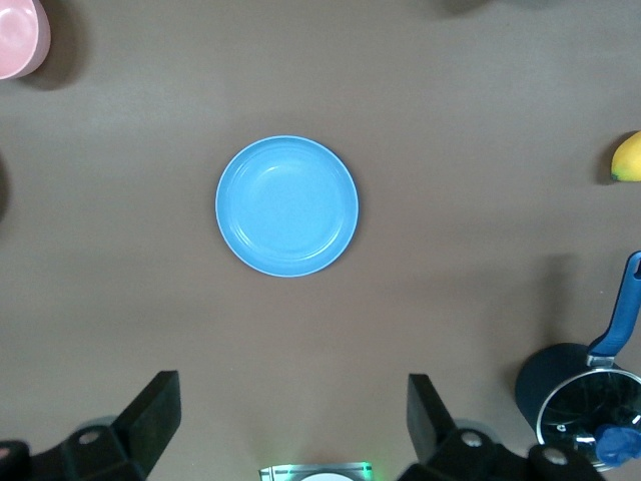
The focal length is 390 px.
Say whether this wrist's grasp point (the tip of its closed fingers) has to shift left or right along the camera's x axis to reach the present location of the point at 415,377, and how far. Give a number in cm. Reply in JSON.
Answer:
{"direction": "right", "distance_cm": 4.5}

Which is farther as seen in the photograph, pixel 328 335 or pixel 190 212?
pixel 328 335

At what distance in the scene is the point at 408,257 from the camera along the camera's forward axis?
0.572 metres

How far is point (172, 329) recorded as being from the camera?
607mm

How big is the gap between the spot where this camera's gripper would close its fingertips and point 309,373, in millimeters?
480

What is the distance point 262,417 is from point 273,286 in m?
0.233

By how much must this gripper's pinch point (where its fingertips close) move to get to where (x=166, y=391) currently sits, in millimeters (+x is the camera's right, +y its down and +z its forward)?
(-45, -7, -27)

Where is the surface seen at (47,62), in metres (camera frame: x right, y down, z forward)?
(-0.371, -0.242, 0.518)

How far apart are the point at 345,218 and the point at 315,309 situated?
0.148 meters

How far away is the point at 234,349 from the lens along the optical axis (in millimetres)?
613

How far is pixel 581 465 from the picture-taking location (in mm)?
94

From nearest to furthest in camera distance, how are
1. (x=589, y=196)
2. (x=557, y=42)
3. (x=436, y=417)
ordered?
(x=436, y=417), (x=557, y=42), (x=589, y=196)

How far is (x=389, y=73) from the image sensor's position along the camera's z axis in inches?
20.18

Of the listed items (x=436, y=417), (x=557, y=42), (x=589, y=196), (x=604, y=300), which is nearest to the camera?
(x=436, y=417)

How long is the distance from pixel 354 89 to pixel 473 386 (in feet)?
1.611

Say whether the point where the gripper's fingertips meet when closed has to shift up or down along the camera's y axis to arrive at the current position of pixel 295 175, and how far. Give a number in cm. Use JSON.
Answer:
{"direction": "up", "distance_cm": 15.2}

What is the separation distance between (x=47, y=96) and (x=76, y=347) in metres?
0.380

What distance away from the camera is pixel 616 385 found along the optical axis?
1.757ft

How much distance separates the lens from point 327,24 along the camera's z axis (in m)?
0.500

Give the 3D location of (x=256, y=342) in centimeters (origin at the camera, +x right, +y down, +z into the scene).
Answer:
(-10.4, 15.7, 60.9)

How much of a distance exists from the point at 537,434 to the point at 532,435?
0.381 ft

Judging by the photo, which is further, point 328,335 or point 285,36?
point 328,335

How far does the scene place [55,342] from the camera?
2.021 ft

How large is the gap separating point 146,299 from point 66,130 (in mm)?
266

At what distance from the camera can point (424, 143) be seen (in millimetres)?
533

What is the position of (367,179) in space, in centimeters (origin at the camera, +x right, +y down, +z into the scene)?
(6.2, -8.8, 54.7)
